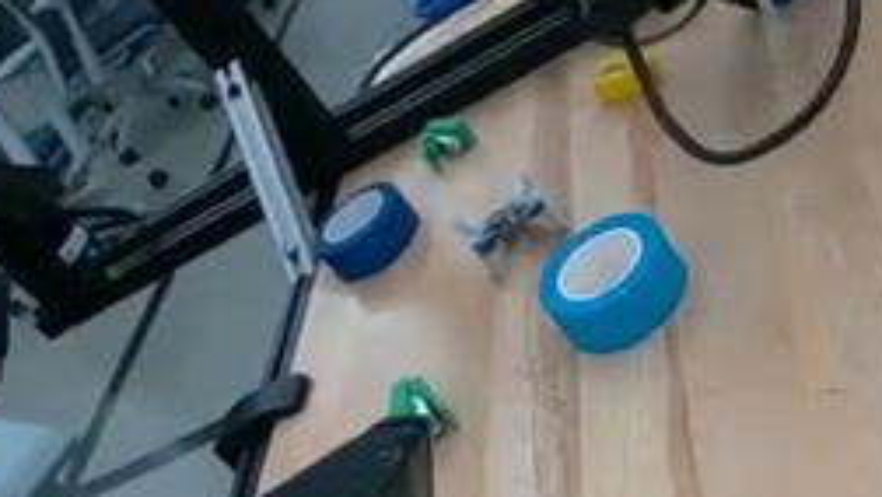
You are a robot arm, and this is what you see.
<question>Is the width of the blue tape roll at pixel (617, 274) too great for fingers that open to 10 centimetres? Reply YES or NO.</question>
<answer>NO</answer>
<question>Does the blue tape roll have to move left or right to be centred horizontally in the picture?</question>
<answer>Left</answer>
